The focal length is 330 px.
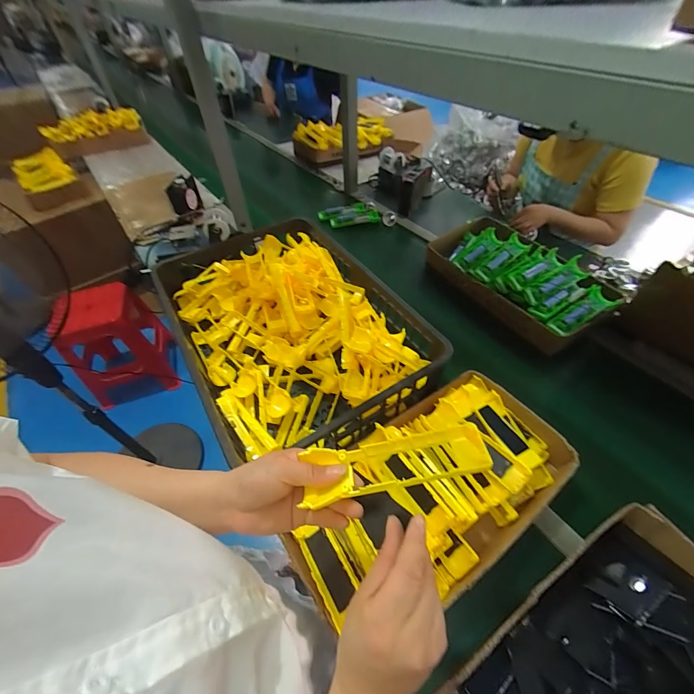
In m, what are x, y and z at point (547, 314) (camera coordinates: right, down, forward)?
(0.436, -0.070, 0.720)

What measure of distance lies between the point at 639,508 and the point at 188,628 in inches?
22.25

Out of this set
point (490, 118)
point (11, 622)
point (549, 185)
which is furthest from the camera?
point (490, 118)

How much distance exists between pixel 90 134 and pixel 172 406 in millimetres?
1642

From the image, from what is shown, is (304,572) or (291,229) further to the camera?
(291,229)

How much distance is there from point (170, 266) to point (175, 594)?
31.16 inches

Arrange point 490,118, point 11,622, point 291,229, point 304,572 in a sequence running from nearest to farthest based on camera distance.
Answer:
point 11,622 → point 304,572 → point 291,229 → point 490,118

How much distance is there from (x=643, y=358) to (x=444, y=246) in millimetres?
533

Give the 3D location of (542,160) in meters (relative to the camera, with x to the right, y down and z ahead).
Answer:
(0.705, -0.674, 1.199)

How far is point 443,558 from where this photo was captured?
45.3 cm

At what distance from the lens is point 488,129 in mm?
1507

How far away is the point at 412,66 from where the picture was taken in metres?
0.577

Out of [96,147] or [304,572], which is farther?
[96,147]

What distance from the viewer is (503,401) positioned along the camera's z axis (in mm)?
582

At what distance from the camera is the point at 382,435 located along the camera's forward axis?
523mm

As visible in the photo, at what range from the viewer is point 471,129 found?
1487 millimetres

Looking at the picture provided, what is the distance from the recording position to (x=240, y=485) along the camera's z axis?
0.290 meters

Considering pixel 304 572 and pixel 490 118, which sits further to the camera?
pixel 490 118

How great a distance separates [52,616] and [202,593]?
0.282 ft

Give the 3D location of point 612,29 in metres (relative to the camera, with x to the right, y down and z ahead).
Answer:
(0.386, -0.462, 0.483)

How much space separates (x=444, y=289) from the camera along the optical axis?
0.852 meters

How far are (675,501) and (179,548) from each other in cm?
80.2

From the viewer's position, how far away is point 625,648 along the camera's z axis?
398 millimetres
